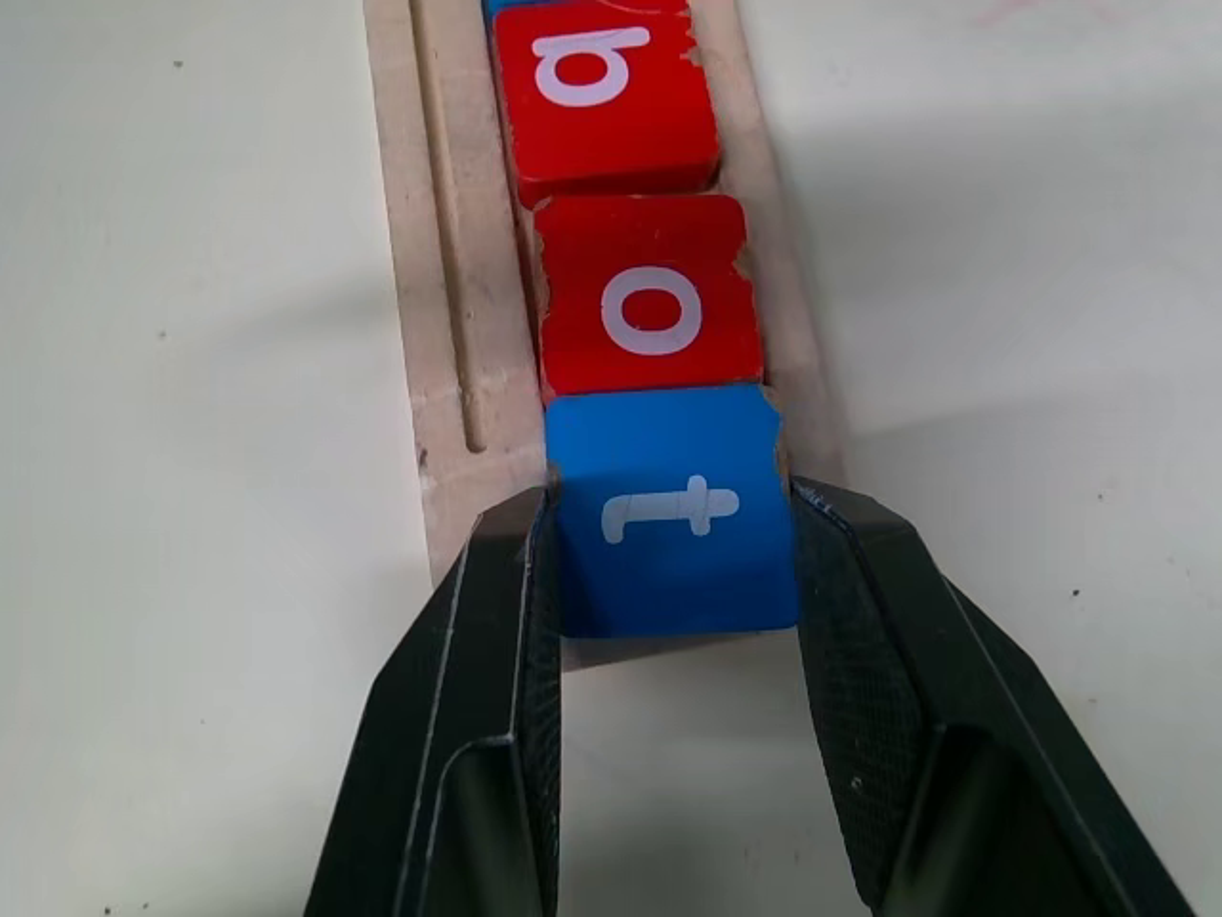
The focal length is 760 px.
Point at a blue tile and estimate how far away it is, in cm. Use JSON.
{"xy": [694, 554], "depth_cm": 9.4}
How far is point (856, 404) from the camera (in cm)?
12.3
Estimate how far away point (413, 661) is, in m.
0.066
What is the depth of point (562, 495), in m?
0.096
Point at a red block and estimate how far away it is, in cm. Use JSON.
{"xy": [652, 310], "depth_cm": 11.1}
